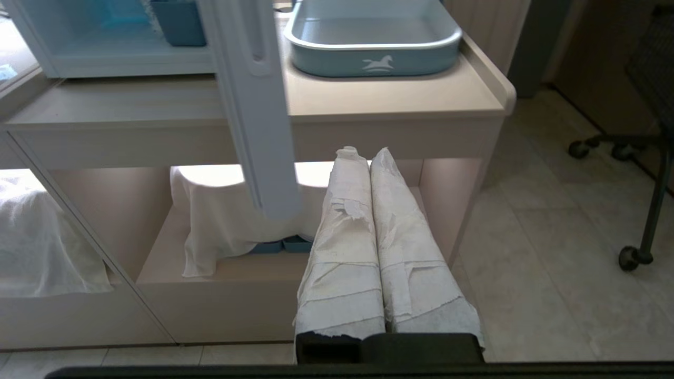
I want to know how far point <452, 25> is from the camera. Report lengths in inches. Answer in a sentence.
The camera sees point <452, 25> at a depth of 27.3 in.
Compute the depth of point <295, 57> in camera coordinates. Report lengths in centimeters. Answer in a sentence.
Relative to the camera, point <295, 57> sits at a depth of 65.9 cm.
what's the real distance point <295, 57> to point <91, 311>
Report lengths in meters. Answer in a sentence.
A straight line from point <295, 57> to point <91, 311> would be 0.937 m long.
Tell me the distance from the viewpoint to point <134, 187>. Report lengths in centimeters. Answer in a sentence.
The camera sees point <134, 187> at a depth of 90.6 cm.
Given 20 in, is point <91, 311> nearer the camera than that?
no
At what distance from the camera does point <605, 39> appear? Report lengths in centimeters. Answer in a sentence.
The distance between the lens and point <605, 39> is 195.8 cm.
